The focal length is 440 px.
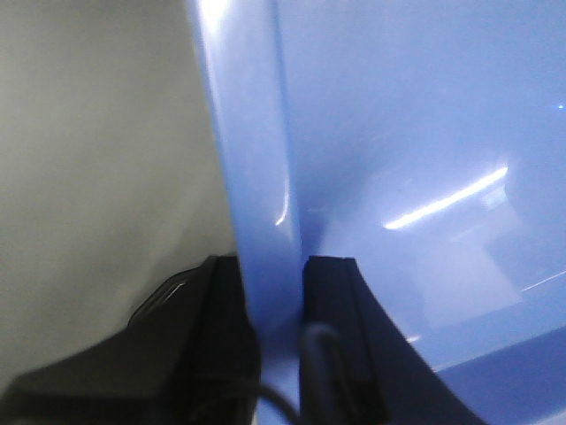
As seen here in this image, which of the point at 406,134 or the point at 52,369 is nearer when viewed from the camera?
the point at 52,369

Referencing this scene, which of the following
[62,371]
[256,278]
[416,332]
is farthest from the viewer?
[416,332]

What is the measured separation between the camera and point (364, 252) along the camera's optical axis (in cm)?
16.3

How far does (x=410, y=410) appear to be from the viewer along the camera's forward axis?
6.1 cm

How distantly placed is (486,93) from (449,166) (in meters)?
0.026

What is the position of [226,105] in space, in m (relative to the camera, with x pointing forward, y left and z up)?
(0.074, 0.008, 0.015)

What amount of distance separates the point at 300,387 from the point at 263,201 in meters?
0.036

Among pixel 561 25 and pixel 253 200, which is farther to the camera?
pixel 561 25

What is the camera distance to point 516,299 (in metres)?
0.187

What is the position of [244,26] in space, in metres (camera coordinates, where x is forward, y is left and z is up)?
(0.067, 0.004, 0.025)

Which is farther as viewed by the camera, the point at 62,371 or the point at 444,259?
the point at 444,259

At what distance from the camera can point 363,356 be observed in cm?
7.5

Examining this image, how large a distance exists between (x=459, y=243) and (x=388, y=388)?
0.374ft

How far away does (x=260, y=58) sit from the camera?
0.071 m

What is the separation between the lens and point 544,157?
154mm

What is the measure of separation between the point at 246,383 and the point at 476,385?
0.159 metres

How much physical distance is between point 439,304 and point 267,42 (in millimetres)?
150

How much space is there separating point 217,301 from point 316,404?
3.3 cm

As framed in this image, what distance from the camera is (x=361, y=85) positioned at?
0.440 ft

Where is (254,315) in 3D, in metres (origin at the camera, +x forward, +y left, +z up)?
(0.092, 0.004, -0.026)

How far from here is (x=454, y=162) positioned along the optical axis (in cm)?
15.0

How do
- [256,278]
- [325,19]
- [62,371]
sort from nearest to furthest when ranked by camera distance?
[62,371], [256,278], [325,19]

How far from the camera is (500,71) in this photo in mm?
137
